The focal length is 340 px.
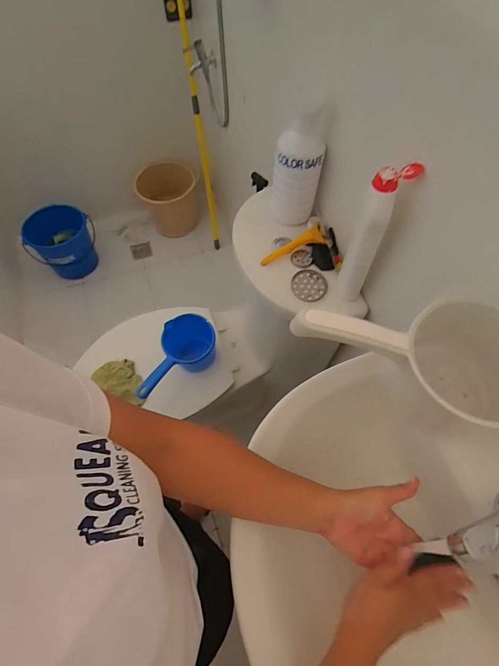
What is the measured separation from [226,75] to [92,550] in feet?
4.958

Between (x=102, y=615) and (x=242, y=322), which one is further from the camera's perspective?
(x=242, y=322)

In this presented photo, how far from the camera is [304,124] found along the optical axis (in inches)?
24.75

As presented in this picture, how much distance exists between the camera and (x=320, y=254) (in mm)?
727

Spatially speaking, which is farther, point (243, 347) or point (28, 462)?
point (243, 347)

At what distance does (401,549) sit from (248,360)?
0.705m

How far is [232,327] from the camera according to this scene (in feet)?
3.585

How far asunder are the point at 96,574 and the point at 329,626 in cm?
26.7

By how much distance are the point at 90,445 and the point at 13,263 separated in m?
1.631

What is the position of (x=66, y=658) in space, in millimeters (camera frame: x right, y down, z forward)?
(-88, 157, 165)

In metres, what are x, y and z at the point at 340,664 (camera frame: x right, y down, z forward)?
(0.084, 0.305, 0.316)

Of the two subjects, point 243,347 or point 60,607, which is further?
point 243,347

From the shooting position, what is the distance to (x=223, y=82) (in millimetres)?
1314

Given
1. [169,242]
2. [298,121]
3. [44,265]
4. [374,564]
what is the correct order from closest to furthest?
[374,564], [298,121], [44,265], [169,242]

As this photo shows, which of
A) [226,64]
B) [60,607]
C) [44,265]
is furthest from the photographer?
[44,265]

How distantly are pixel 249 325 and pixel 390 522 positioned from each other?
73.7 centimetres

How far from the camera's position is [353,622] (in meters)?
0.338

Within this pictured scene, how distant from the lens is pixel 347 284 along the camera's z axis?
64.3cm

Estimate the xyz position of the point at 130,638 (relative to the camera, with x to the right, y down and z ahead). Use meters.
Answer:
(-0.070, 0.179, 0.200)

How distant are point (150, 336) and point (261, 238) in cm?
54.1

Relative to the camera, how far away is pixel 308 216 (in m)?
0.755

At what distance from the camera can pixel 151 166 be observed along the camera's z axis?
1481 mm

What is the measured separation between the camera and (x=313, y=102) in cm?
59.5
